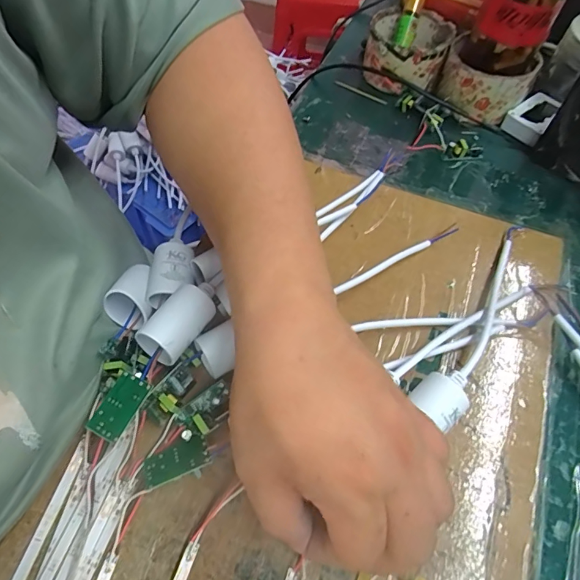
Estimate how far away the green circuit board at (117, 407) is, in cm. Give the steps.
Endpoints: (137, 377), (98, 436)
True span ≈ 4.0 cm
Apparent span = sqrt((137 - 98)^2 + (436 - 377)^2) = 71 px
Focal length ≈ 430 px
Depth = focal length * true span / apparent span = 430 * 4.0 / 71 = 24.2 cm
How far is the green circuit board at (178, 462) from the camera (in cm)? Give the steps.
Endpoints: (137, 477), (206, 444)
True span ≈ 4.1 cm
Apparent span = sqrt((206 - 137)^2 + (477 - 444)^2) = 76 px
Depth = focal length * true span / apparent span = 430 * 4.1 / 76 = 23.2 cm
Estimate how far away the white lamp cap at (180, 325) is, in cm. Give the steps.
Endpoints: (206, 290), (147, 354)
True span ≈ 5.1 cm
Apparent span = sqrt((206 - 147)^2 + (354 - 290)^2) = 87 px
Depth = focal length * true span / apparent span = 430 * 5.1 / 87 = 25.2 cm
